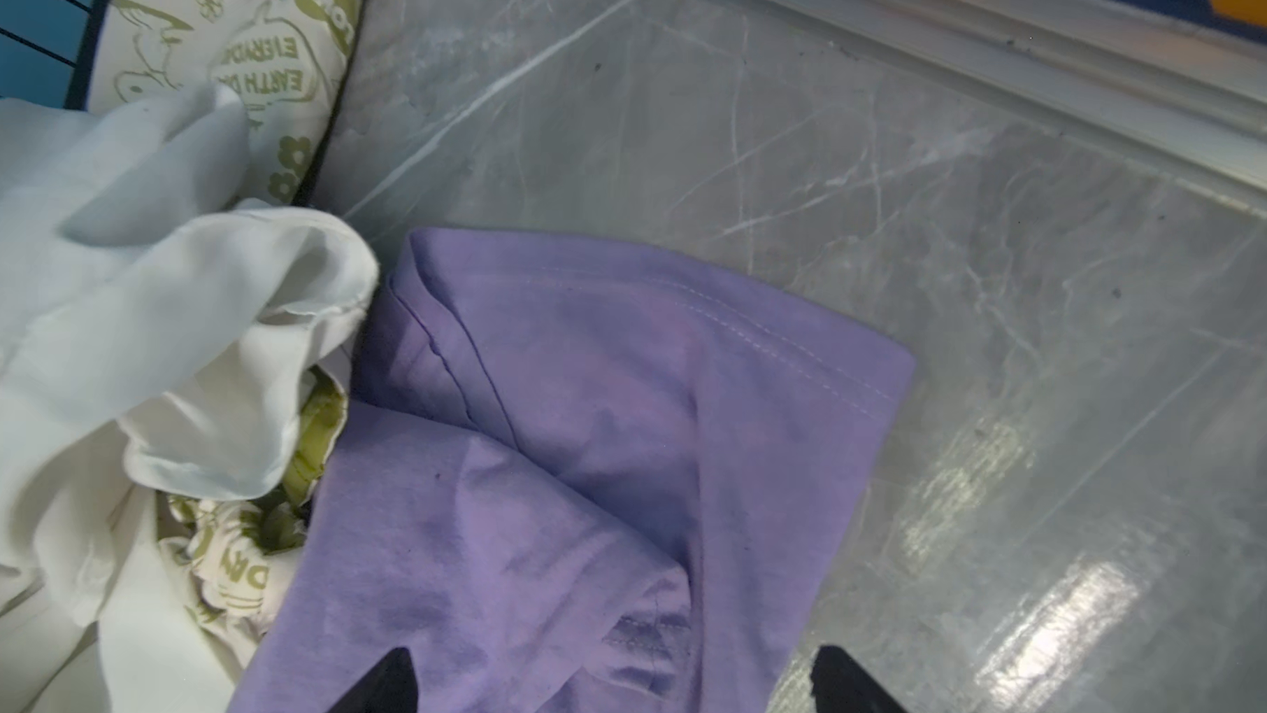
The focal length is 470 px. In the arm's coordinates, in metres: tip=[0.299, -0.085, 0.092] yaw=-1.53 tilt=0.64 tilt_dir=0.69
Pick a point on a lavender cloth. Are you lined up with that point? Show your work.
Lavender cloth: pixel (599, 469)
Going straight down, the gripper lands at: (691, 572)
Gap right in the image ≈ -0.039 m
Gap up in the image ≈ 0.029 m
Image right, in the arm's axes = (cos(yaw), sin(yaw)) = (cos(-1.53), sin(-1.53)) = (0.041, -0.999)
Image up, in the arm's axes = (-sin(yaw), cos(yaw)) = (0.999, 0.041)
Move = gap right · image right + gap up · image up = -0.039 · (0.041, -0.999) + 0.029 · (0.999, 0.041) = (0.027, 0.040) m
New position = tip + move = (0.299, -0.085) + (0.027, 0.040) = (0.326, -0.045) m
Distance to move = √(0.027² + 0.040²) = 0.048 m
Lined up (within 0.02 m)? 0.048 ≥ 0.02, so no
